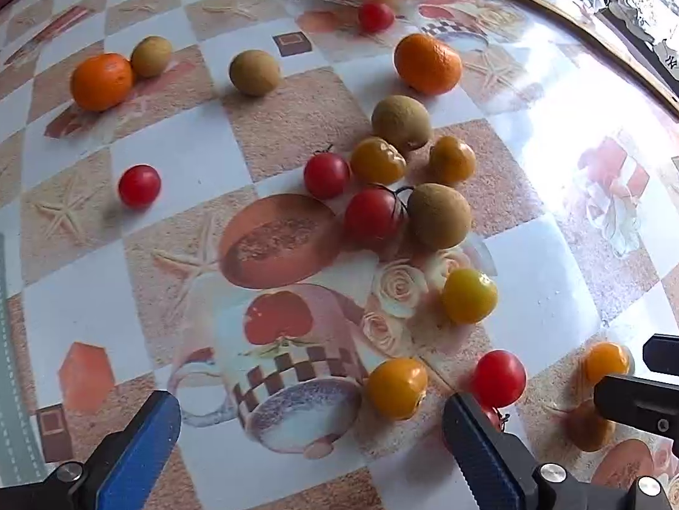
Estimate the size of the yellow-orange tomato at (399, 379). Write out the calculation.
True span ≈ 2.3 cm
Edges: (379, 414), (413, 358)
Apparent span = √((413 − 379)² + (414 − 358)²) = 66 px
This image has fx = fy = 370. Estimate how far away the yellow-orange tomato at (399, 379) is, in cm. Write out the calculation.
Distance = focal length × true span / apparent span = 370 × 2.3 / 66 = 12.9 cm
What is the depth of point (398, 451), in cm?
13.0
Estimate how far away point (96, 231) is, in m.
0.158
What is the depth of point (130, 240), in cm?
15.6
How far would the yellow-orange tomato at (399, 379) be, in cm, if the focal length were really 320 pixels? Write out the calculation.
Distance = focal length × true span / apparent span = 320 × 2.3 / 66 = 11.2 cm
